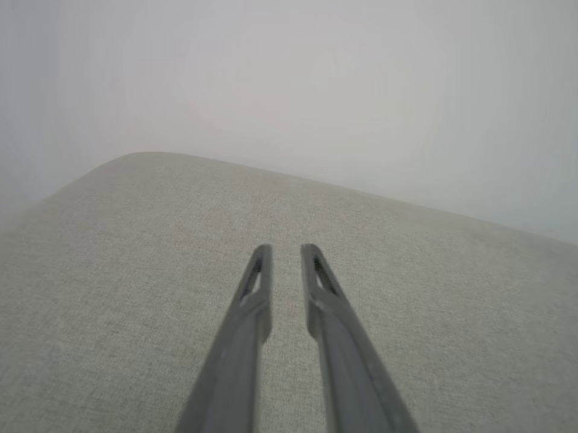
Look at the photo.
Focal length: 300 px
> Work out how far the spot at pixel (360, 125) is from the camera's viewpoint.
0.608 metres
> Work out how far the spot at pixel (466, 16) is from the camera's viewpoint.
0.486 metres
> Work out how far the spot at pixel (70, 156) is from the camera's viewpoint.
0.694 metres
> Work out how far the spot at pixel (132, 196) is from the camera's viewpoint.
0.374 metres
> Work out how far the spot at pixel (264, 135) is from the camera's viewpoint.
0.633 metres
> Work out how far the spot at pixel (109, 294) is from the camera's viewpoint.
0.240 metres
